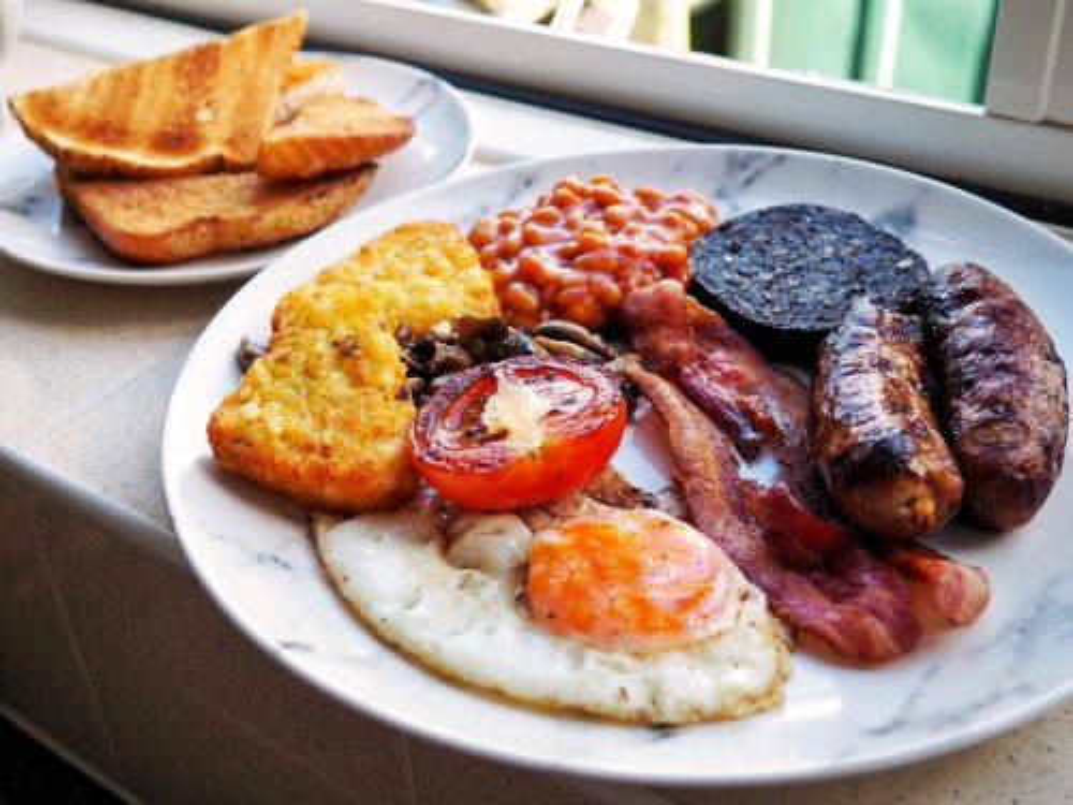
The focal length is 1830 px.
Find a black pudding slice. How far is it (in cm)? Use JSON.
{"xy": [801, 273], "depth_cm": 58.9}
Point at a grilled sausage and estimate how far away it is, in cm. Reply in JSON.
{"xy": [880, 426], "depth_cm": 48.2}
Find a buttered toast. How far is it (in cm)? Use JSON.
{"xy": [207, 211], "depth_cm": 65.9}
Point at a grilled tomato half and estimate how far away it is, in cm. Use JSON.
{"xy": [518, 432], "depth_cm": 51.1}
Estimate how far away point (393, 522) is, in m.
0.512
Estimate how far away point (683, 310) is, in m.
0.573
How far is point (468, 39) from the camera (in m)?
0.796
